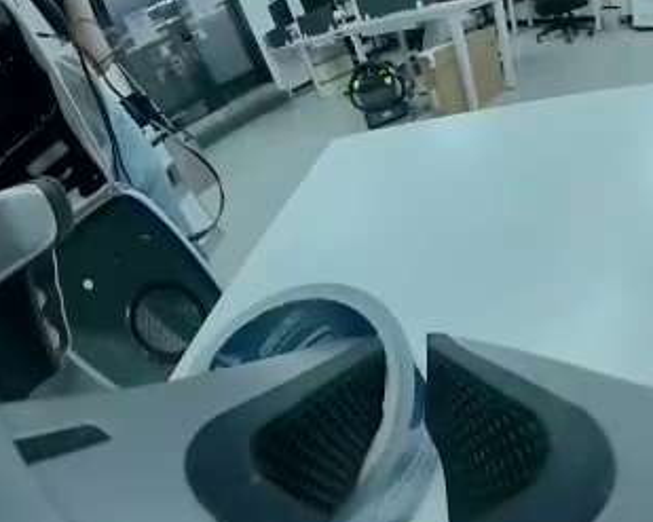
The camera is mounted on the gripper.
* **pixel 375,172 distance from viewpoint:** 30 cm
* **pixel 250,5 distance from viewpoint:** 363 cm
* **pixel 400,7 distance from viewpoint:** 167 cm
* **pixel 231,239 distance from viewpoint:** 213 cm
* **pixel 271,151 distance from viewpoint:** 299 cm
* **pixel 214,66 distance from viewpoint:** 394 cm
